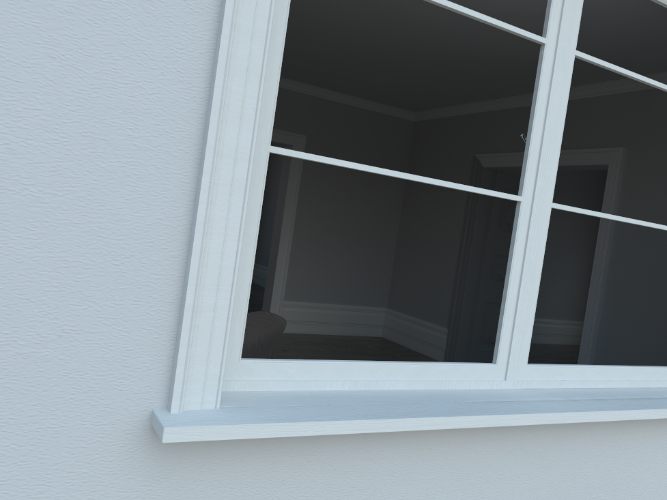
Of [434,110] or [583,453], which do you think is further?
[434,110]

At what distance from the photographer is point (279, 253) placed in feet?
21.8

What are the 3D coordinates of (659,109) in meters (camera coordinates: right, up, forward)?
(2.46, 1.06, 4.59)

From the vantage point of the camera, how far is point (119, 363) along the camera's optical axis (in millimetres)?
1403

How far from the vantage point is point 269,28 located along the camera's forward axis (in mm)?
1482

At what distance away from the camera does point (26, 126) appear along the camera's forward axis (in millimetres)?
1260

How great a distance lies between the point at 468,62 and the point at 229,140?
155 inches

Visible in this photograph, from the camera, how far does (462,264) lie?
6.29 m

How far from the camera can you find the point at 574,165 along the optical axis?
5203 mm

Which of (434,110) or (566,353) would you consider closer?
(434,110)

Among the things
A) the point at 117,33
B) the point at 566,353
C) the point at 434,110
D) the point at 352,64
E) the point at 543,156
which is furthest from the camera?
the point at 566,353

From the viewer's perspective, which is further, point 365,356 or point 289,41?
point 365,356

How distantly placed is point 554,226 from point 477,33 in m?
5.08

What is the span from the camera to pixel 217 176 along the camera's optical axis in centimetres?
145

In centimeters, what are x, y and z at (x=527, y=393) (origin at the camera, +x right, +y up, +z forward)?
(69, -51, 217)

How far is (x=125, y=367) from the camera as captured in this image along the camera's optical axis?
1.41 metres

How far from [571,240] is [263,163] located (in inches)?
318

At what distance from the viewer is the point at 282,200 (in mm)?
6678

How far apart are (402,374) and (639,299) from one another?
3331mm

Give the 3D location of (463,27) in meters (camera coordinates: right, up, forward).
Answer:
(0.89, 1.53, 4.15)

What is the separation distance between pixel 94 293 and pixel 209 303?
0.27 metres

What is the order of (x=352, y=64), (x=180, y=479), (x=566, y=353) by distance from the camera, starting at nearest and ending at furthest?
(x=180, y=479), (x=352, y=64), (x=566, y=353)

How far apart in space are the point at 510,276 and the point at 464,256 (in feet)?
13.7
